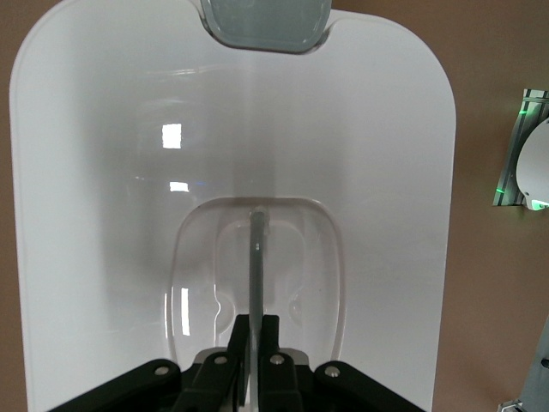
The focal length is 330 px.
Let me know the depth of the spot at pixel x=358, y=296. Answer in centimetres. 22.6 centimetres
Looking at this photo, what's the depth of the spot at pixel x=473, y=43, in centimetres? 40.3 centimetres
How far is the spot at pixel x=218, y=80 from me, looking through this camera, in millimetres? 183 millimetres
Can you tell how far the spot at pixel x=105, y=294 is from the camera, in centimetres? 18.9 centimetres
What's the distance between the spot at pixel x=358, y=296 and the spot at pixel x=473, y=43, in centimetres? 36.7 centimetres
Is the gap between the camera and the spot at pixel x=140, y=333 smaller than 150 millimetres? No
